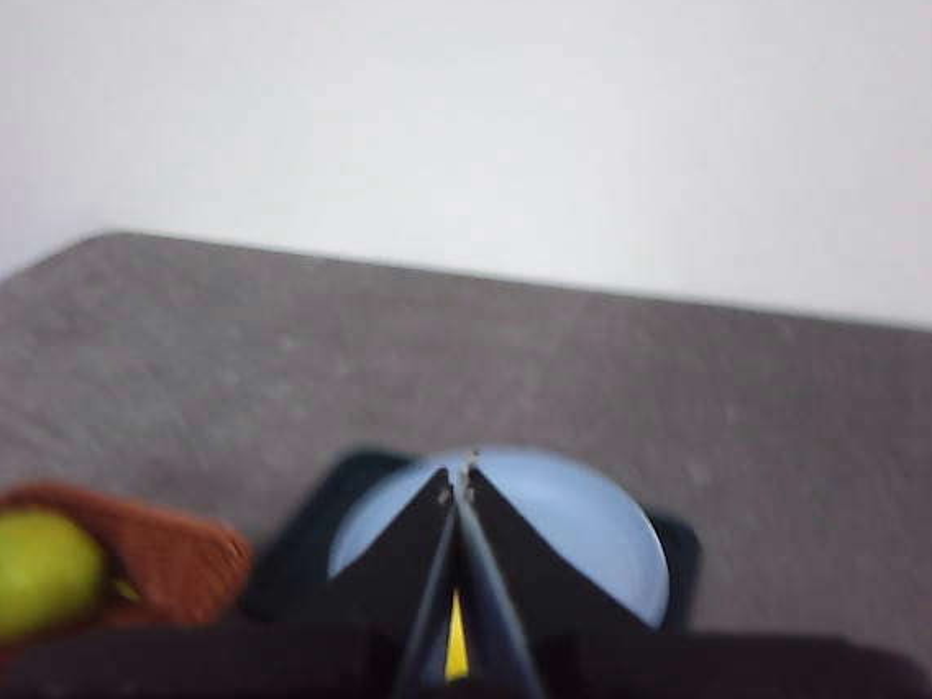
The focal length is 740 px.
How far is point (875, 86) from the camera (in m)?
0.62
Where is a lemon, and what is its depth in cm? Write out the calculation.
Pixel: (20, 575)
Edges: (0, 512), (36, 630)
Apparent size = √((36 − 0)² + (630 − 512)²) = 123 px
Physical size ≈ 7.1 cm
Depth = focal length × physical size / apparent size = 740 × 7.1 / 123 = 42.7 cm
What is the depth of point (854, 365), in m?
0.66
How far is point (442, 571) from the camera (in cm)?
10.1
